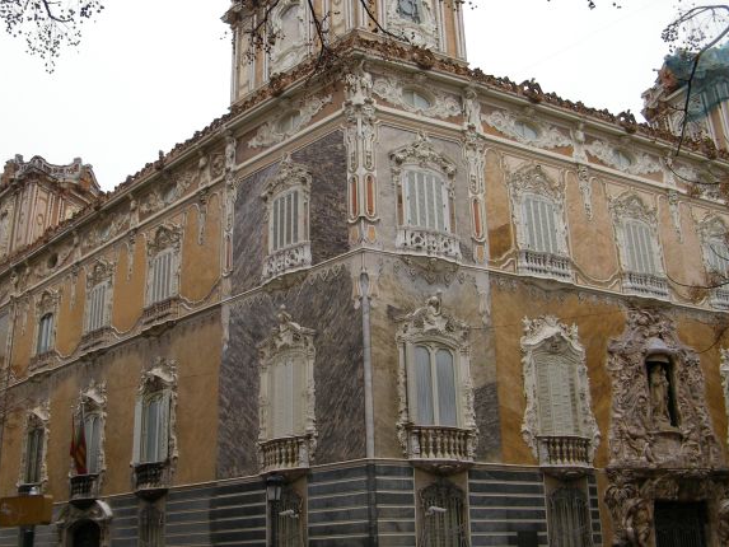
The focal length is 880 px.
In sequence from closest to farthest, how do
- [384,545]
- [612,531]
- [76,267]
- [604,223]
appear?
1. [384,545]
2. [612,531]
3. [604,223]
4. [76,267]

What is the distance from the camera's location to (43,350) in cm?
3257

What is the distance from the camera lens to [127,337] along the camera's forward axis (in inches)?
1073

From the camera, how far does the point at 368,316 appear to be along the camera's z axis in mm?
19281

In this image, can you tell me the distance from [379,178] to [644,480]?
9638 mm

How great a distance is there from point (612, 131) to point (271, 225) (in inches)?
412

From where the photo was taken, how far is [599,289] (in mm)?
23593

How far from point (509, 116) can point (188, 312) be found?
34.1 ft

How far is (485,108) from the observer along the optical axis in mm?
23518

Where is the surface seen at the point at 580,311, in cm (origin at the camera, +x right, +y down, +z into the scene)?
(555, 96, 2296)

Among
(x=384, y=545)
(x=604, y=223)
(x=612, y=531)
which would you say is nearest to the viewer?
(x=384, y=545)

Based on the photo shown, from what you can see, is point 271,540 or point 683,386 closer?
point 271,540

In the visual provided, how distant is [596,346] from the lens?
22927 millimetres

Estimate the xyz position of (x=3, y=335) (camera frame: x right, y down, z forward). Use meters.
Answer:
(-14.83, 2.53, 35.84)

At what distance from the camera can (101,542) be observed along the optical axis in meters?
25.6

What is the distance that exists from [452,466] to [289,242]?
6.95 metres

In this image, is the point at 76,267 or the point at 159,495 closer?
the point at 159,495

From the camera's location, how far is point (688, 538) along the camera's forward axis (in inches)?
875

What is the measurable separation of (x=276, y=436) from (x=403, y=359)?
3.69m

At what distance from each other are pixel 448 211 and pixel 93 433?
13845 mm

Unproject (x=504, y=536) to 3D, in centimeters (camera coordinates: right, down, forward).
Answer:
(302, 568, 1924)

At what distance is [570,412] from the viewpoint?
21548mm
